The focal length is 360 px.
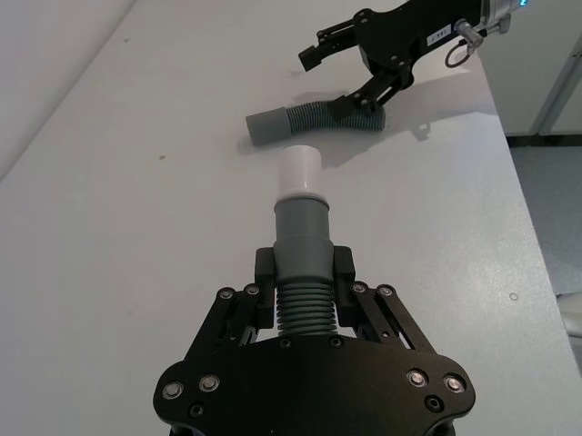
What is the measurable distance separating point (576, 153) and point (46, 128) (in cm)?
186.7

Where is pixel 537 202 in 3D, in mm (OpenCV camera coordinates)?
(967, -66, 1383)

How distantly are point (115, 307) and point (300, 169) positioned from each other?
18.3cm

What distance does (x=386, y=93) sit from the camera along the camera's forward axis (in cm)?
30.6

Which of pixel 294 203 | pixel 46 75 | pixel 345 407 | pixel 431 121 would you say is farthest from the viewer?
pixel 46 75

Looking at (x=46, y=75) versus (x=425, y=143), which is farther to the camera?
(x=46, y=75)

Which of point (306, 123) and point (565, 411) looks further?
point (306, 123)

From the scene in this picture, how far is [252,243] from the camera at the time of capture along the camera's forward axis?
28.3cm

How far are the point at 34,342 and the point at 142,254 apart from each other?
93mm

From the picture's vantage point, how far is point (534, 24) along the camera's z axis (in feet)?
3.847

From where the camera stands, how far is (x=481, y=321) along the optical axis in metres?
0.234

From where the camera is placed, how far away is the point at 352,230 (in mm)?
282

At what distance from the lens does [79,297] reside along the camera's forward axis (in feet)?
0.882

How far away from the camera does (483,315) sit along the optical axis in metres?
0.236

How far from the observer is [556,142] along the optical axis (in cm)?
155.0

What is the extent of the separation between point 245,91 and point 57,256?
9.67 inches

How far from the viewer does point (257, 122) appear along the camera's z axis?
0.319 metres

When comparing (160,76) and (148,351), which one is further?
(160,76)

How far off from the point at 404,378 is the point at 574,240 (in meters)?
1.535

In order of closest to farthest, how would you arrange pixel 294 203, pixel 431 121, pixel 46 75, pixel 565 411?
1. pixel 294 203
2. pixel 565 411
3. pixel 431 121
4. pixel 46 75

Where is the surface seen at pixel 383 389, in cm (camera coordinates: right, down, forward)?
(2.5, 4.5, 9.4)

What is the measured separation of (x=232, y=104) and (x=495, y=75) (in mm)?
1335

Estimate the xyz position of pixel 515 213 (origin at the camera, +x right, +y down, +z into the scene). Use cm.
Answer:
(17.6, -0.5, 27.8)
